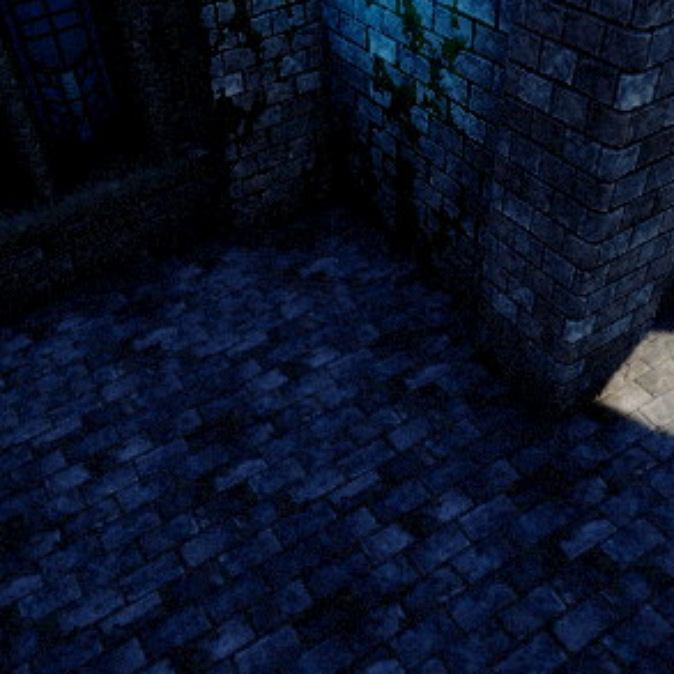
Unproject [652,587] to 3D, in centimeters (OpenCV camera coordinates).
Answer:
(170, 135, 418)

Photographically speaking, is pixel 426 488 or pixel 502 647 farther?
pixel 426 488

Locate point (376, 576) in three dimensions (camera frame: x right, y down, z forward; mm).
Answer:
(212, 1347, 4273)

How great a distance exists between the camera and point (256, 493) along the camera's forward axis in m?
4.68

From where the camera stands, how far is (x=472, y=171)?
4992 millimetres

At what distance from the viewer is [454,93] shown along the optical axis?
480cm

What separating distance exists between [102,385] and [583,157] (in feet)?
11.9

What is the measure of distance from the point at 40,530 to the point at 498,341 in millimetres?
3205

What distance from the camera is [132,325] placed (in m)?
5.82

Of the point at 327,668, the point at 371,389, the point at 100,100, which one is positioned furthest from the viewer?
the point at 100,100

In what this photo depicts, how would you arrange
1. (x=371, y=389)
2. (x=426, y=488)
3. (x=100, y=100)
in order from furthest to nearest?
(x=100, y=100)
(x=371, y=389)
(x=426, y=488)

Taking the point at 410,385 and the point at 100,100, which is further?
the point at 100,100

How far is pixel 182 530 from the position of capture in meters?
4.52

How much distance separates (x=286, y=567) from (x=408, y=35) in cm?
353

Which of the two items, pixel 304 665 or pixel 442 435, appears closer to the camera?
pixel 304 665

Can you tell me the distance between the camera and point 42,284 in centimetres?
601

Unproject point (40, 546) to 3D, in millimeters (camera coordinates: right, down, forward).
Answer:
(-1824, 1273, 4477)

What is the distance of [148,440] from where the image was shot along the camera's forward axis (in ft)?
16.4

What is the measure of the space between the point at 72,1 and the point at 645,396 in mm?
4895

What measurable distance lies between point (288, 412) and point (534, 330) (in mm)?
1729

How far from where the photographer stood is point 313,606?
13.7 feet

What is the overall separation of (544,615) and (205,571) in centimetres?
189

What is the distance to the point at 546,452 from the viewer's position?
482cm
